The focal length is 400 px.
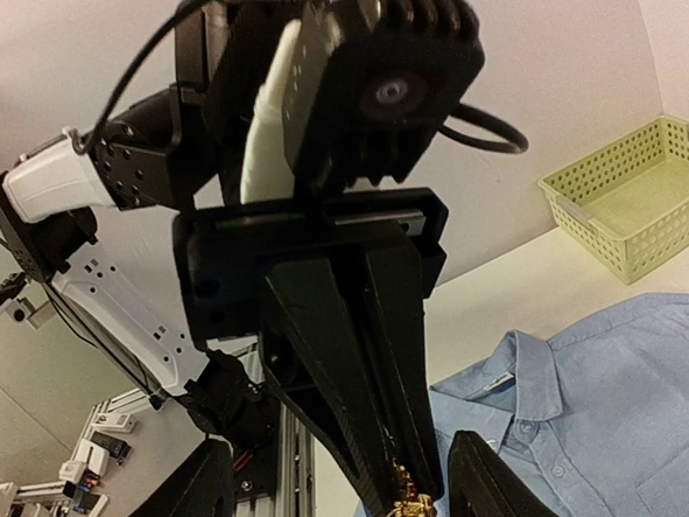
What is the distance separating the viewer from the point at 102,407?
0.77 m

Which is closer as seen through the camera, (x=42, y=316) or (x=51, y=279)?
(x=51, y=279)

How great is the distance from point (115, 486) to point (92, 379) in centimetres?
80.0

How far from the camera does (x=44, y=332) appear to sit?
106.6 cm

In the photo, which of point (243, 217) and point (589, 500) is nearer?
point (243, 217)

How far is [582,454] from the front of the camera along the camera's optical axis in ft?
0.97

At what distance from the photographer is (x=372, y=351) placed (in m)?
0.12

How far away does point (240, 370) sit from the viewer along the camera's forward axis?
467 mm

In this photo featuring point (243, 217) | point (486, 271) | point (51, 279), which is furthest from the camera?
point (486, 271)

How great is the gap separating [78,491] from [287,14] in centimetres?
82.0

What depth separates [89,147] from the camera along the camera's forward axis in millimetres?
203

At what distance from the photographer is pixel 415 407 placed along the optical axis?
0.342 ft

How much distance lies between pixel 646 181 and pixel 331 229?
65.5 centimetres

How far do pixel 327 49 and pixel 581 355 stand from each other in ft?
1.43

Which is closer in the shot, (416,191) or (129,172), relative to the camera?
(416,191)

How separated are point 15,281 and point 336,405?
26.73 inches

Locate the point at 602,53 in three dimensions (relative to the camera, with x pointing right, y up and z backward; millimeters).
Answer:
(386, 305, -460)

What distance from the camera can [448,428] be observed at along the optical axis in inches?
15.04

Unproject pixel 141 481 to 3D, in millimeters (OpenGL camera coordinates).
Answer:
(-328, -363, -526)

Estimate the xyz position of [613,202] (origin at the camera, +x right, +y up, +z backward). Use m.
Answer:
(0.431, 0.088, -0.538)

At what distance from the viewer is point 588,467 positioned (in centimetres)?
28.1

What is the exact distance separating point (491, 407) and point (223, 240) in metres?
0.36

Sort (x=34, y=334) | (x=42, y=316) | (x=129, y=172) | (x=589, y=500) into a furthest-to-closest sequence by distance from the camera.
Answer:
(x=34, y=334) → (x=42, y=316) → (x=589, y=500) → (x=129, y=172)
